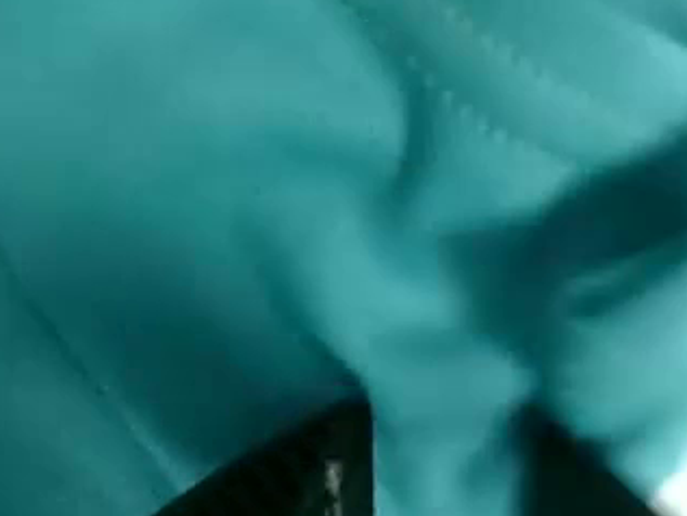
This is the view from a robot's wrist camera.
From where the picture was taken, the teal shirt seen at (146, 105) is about 5 inches away.
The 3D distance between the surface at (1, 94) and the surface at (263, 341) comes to 2 inches.
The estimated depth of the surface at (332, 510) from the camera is 5 inches.
